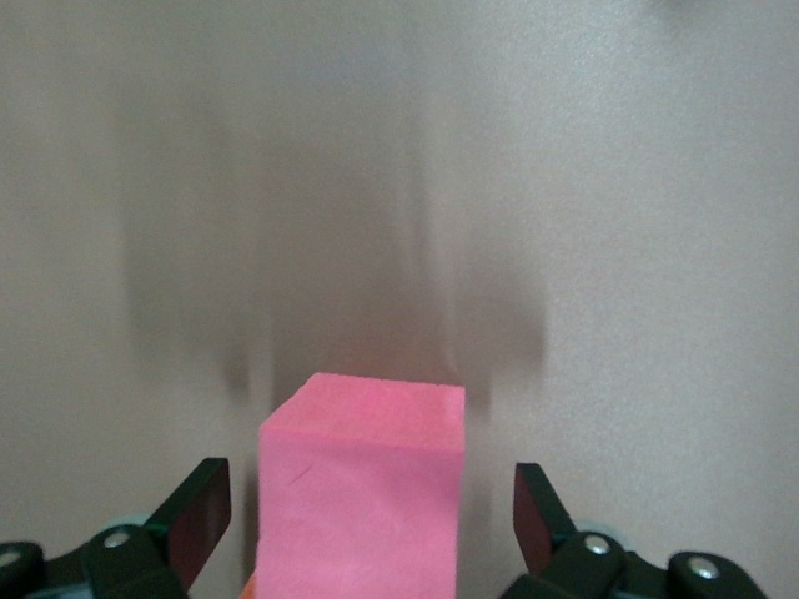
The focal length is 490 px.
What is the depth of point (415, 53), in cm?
17.1
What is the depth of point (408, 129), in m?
0.174
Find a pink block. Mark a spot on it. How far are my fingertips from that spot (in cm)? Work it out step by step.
Where the fingertips would meet: at (373, 487), depth ≈ 16.4 cm
Pink block: at (358, 483), depth ≈ 12.9 cm
Forward = object depth − fingertip depth = 12.9 − 16.4 = -3.5 cm
Right of the fingertips ≈ -0.2 cm
Down from the fingertips ≈ -1.4 cm
Total distance = √(forward² + right² + down²) = √((-3.5)² + (-0.2)² + (-1.4)²) = 3.8 cm
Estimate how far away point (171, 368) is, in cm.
19.9
